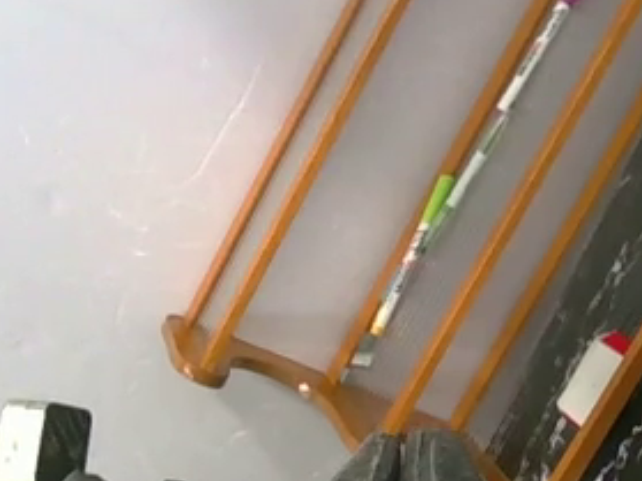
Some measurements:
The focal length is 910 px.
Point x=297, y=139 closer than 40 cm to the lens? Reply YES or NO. NO
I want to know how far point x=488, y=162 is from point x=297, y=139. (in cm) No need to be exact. roughly 15 cm
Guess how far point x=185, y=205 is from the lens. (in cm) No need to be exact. roughly 73 cm
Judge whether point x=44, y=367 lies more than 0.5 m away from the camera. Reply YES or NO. YES
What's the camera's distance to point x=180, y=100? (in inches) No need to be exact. roughly 28 in
